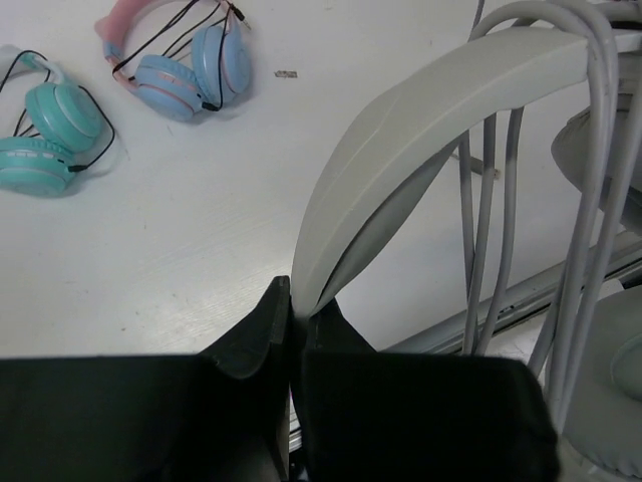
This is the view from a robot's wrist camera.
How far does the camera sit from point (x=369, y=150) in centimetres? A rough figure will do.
Roughly 10 centimeters.

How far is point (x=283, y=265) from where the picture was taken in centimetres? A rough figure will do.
Roughly 50 centimeters.

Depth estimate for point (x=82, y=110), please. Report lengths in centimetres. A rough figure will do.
Roughly 48 centimeters.

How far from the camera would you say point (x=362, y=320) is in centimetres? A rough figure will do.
Roughly 49 centimeters.

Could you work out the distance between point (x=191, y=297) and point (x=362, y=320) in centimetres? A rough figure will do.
Roughly 22 centimeters.

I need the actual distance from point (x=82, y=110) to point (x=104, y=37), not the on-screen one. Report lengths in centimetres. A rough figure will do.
Roughly 12 centimeters.

